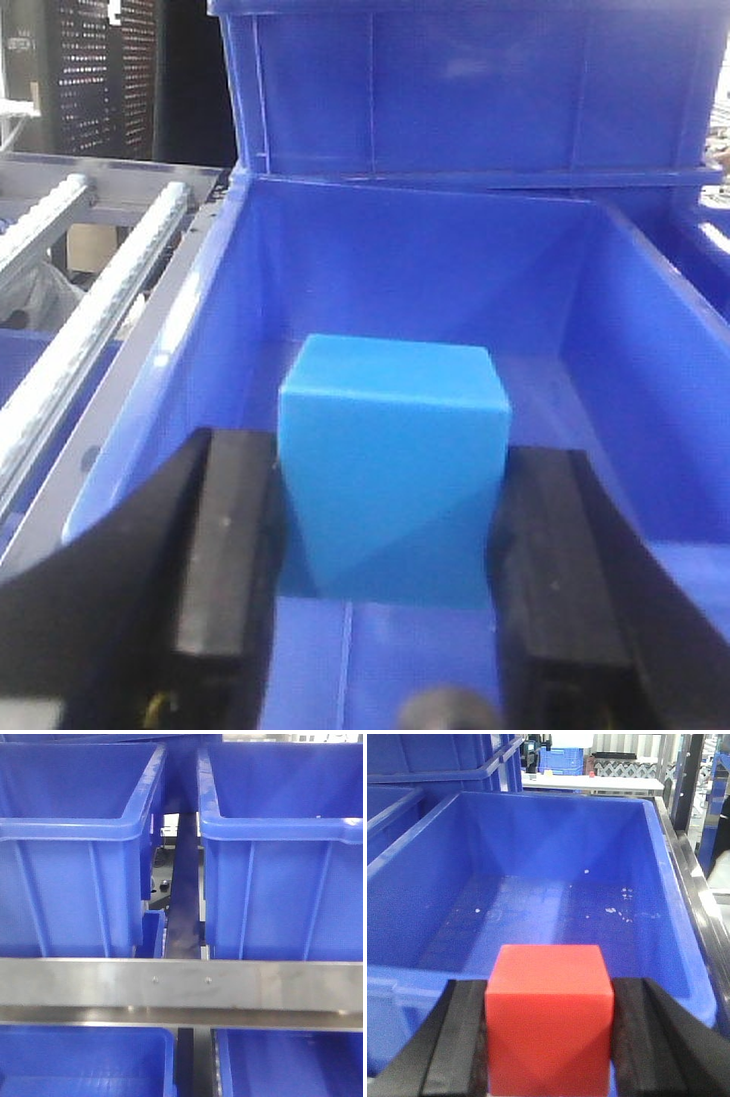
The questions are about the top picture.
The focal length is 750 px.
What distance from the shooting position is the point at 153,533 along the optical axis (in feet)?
0.284

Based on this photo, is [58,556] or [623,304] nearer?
[58,556]

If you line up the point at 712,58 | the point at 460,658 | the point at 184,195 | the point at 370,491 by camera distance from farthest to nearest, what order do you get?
1. the point at 184,195
2. the point at 712,58
3. the point at 460,658
4. the point at 370,491

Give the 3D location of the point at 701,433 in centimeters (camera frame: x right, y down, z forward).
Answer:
(21.3, 4.3, 47.8)

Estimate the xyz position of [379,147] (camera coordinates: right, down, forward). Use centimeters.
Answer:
(1.4, -20.5, 69.8)

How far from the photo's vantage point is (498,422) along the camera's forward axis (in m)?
0.108

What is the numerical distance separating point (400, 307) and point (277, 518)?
646mm

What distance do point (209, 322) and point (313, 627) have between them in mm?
225

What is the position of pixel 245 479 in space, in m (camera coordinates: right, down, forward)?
(-0.016, 0.016, 0.104)

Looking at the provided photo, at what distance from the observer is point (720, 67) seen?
0.652 metres

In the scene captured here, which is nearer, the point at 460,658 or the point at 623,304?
the point at 460,658

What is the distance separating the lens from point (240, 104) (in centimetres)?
67.9

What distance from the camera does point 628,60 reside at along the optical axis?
0.657 metres

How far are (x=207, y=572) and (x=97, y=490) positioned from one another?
246 mm

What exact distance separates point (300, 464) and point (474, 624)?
260 mm

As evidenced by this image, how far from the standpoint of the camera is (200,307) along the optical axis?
1.558ft

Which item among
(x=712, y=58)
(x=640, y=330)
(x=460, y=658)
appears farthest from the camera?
(x=712, y=58)

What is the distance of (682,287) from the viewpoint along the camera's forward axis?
53.2 cm

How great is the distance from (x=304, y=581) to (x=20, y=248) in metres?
0.928

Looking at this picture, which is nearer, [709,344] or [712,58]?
[709,344]

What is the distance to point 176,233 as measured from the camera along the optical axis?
3.519 feet

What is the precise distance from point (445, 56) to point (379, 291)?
0.736ft

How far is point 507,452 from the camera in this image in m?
0.112
